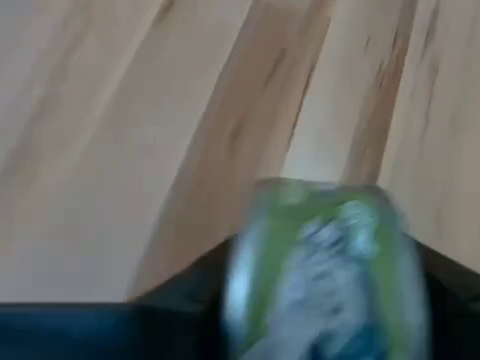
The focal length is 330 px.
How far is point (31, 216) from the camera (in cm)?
13.4
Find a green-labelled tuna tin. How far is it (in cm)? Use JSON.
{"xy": [325, 301], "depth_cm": 7.7}
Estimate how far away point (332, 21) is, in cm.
17.5
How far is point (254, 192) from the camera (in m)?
0.144
